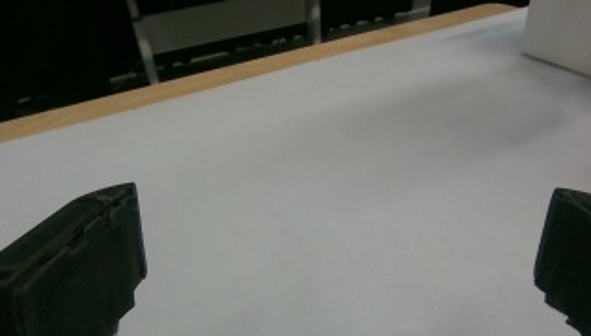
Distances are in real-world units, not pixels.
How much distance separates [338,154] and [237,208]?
0.284 feet

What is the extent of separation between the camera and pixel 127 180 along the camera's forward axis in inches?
11.16

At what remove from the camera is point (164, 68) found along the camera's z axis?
6.741ft

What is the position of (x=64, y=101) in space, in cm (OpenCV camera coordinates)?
(-95.0, -27.1, 167.7)

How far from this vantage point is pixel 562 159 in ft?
0.897

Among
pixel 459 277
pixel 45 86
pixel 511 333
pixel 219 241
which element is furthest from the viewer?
pixel 45 86

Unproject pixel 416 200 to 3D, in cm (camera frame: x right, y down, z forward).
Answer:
(7.5, 2.0, 24.8)

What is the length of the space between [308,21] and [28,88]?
1.224 metres

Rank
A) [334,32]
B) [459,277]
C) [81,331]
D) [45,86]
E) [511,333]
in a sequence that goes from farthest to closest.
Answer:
[334,32], [45,86], [459,277], [511,333], [81,331]

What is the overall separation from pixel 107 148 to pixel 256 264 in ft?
0.587

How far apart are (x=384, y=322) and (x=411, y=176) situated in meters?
0.115

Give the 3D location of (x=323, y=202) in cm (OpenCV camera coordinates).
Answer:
(1.7, 2.2, 25.1)

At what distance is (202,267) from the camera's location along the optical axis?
21.4cm

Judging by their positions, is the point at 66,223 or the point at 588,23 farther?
the point at 588,23

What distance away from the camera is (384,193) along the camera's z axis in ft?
0.837

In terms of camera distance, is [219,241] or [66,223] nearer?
[66,223]

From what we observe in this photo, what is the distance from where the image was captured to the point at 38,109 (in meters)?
1.758

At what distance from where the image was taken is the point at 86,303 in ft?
0.227

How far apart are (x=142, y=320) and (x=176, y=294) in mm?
19

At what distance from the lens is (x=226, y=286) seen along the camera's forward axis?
203 millimetres

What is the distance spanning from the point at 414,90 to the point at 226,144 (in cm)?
18.1

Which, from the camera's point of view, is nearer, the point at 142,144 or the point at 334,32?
the point at 142,144

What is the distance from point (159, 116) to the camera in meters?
0.361
